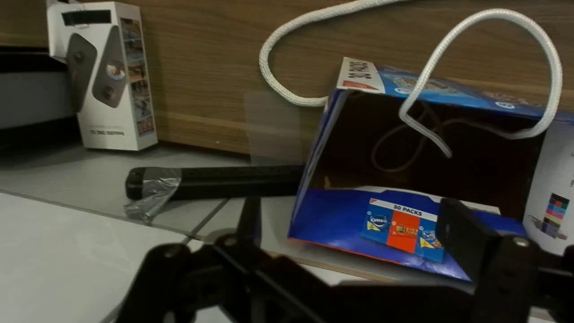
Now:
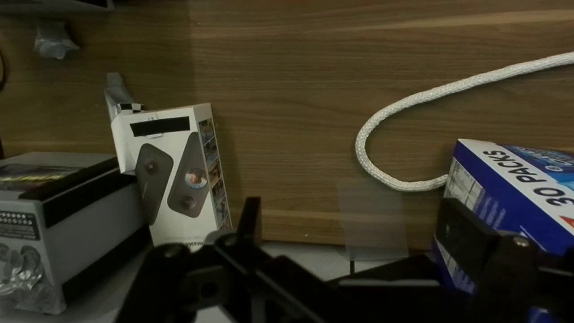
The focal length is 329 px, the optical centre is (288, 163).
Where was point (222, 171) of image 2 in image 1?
[148, 74]
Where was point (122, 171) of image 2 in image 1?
[51, 55]
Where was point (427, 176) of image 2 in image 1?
[320, 94]
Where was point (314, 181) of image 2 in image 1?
[225, 91]
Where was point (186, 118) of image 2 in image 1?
[108, 12]
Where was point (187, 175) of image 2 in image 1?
[108, 66]
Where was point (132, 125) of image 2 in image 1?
[63, 15]
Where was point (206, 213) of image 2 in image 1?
[124, 105]
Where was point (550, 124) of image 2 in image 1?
[427, 52]
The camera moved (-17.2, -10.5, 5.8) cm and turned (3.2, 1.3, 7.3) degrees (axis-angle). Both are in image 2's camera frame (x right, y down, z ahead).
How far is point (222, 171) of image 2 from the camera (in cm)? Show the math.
Same point in image 1: (148, 74)
Lens distortion: small
With the camera's turn undone = (148, 74) rotated by (-3.2, -1.3, -7.3) degrees = (132, 111)
Parallax in x = 132 - 222 = -90 px
Pixels from centre = 132 - 288 = -156 px
Depth = (focal length * move right - pixels from centre * move ahead) / parallax = (329 * (-17.2) - (-156) * 5.8) / (-90) = (-5658.8 - (-904.8)) / (-90) = -4754 / (-90) = 52.8 cm
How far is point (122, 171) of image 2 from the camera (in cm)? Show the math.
Same point in image 1: (51, 55)
Lens distortion: small
With the camera's turn undone = (51, 55) rotated by (-3.2, -1.3, -7.3) degrees = (32, 105)
Parallax in x = 32 - 122 = -90 px
Pixels from centre = 32 - 288 = -256 px
Depth = (focal length * move right - pixels from centre * move ahead) / parallax = (329 * (-17.2) - (-256) * 5.8) / (-90) = (-5658.8 - (-1484.8)) / (-90) = -4174 / (-90) = 46.4 cm
